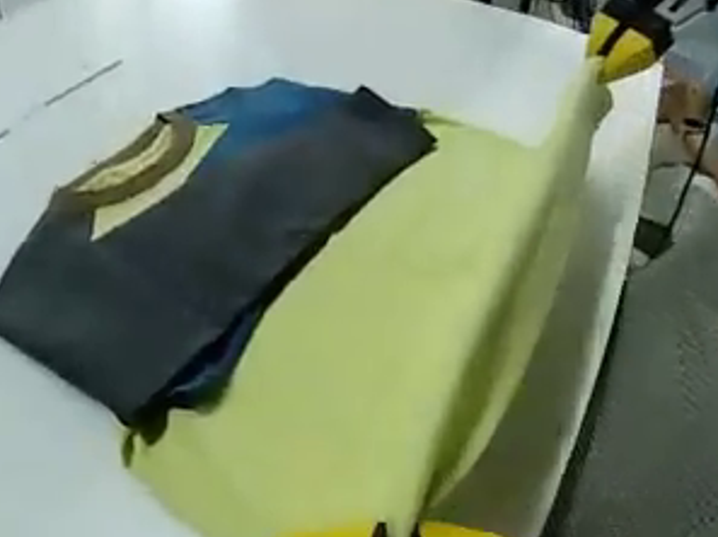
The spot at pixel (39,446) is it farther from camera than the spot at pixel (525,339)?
yep
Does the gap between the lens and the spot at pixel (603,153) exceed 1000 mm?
nope
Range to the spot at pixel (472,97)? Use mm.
~460 mm
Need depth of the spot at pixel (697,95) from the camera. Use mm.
~802 mm
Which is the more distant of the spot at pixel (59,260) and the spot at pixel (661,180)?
the spot at pixel (661,180)
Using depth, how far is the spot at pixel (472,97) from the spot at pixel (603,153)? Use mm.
~134 mm
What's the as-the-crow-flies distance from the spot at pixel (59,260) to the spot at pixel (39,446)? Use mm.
~125 mm
